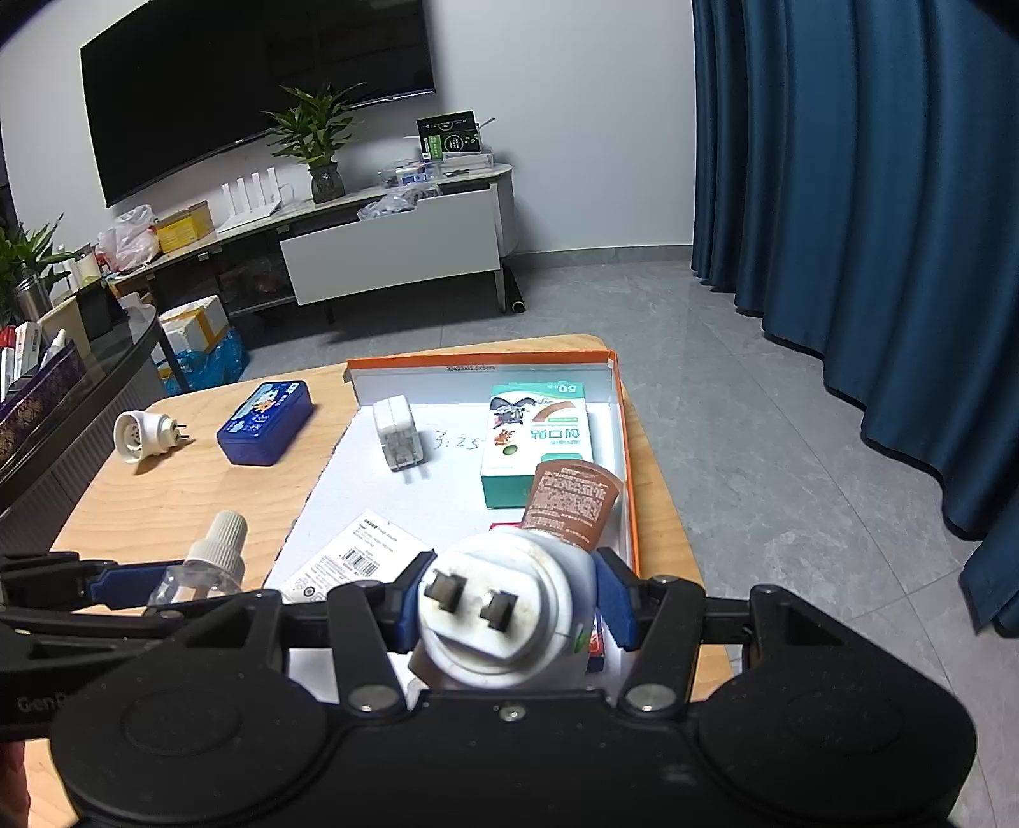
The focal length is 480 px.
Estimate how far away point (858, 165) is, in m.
0.70
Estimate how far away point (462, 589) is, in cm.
9.7
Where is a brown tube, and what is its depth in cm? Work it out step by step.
Position in the image: (571, 499)
Edge pixels: (532, 487), (609, 513)
Size in pixels = sqrt((609 - 532)^2 + (513 - 487)^2) = 81 px
Physical size ≈ 4.4 cm
Depth = focal length * physical size / size in pixels = 480 * 4.4 / 81 = 26.1 cm
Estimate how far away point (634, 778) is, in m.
0.04
